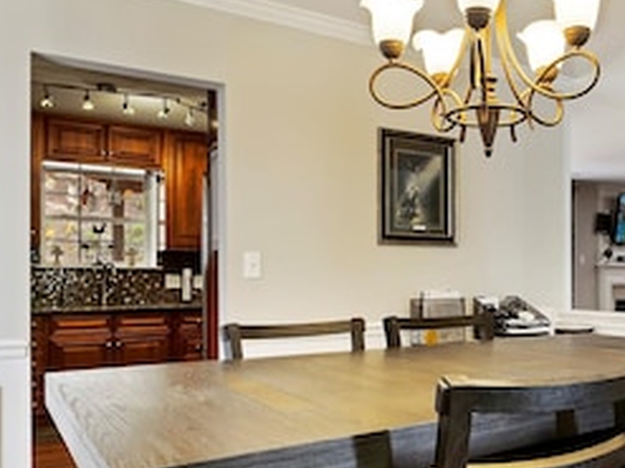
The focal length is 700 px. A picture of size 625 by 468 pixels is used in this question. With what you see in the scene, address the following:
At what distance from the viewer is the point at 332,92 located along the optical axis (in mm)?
3550

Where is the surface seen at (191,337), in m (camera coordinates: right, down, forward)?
(-0.84, 0.78, 5.38)

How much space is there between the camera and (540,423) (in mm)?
1209

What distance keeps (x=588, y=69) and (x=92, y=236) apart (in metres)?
3.69

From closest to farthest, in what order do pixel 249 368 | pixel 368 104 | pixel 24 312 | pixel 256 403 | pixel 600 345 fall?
1. pixel 256 403
2. pixel 249 368
3. pixel 600 345
4. pixel 24 312
5. pixel 368 104

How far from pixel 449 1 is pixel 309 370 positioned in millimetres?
1947

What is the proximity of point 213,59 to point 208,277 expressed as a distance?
5.61 ft

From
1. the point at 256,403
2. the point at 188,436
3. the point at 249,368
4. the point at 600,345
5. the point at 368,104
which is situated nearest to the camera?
the point at 188,436

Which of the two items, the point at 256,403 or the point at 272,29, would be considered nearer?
the point at 256,403

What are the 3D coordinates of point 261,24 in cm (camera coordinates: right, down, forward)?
(-19, -95, 339)

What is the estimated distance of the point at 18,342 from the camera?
113 inches

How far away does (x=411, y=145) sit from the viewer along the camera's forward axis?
3.72m

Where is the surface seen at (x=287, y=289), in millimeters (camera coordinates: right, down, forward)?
(-90, 273, 3373)

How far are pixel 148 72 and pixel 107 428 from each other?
2.17 meters

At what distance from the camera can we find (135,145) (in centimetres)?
545

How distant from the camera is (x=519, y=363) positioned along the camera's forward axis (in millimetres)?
1926

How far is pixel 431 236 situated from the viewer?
376 cm

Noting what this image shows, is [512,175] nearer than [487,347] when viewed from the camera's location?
No

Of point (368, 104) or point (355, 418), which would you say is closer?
point (355, 418)

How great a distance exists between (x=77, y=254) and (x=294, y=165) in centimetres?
264

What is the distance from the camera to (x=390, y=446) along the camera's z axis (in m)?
1.10

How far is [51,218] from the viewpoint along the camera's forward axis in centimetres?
542

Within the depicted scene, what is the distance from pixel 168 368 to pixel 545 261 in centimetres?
287
